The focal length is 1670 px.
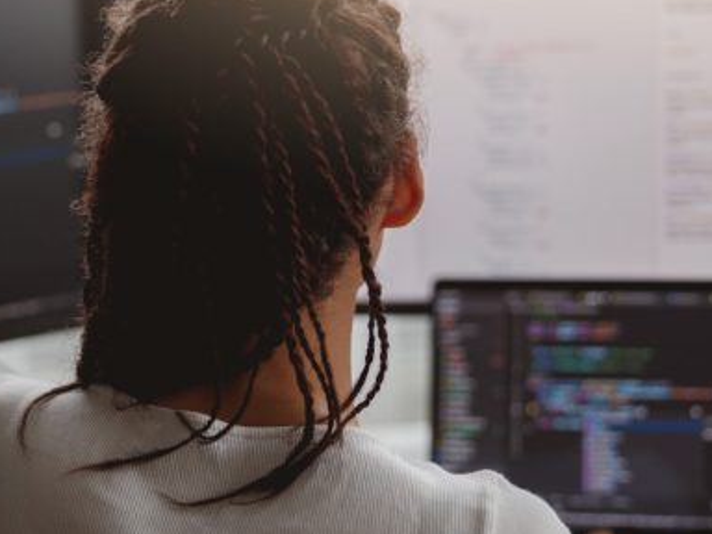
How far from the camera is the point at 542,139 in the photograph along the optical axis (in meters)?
1.54

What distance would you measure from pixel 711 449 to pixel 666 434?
0.04 metres

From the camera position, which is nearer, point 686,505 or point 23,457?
point 23,457

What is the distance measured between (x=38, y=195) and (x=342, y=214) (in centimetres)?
66

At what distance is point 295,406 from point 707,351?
22.6 inches

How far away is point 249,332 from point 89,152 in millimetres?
140

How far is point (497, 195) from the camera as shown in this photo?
5.09 feet

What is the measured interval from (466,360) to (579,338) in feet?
0.31

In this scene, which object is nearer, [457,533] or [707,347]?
[457,533]

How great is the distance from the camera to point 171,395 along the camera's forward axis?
89 centimetres

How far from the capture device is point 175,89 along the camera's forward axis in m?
0.84

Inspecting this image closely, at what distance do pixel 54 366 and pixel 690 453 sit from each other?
2.61 feet

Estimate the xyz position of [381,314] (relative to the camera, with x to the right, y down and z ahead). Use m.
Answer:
(0.01, 0.03, 0.92)

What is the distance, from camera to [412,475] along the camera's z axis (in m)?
0.84

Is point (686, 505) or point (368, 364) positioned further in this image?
point (686, 505)

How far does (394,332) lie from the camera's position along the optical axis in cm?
189

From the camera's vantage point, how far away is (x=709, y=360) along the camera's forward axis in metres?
1.36

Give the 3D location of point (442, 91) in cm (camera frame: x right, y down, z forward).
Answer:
(8, -16, 154)

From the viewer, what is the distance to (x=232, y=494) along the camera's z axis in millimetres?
832

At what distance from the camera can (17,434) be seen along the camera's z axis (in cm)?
92

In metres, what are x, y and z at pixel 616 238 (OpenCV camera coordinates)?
(0.24, -0.03, 1.55)
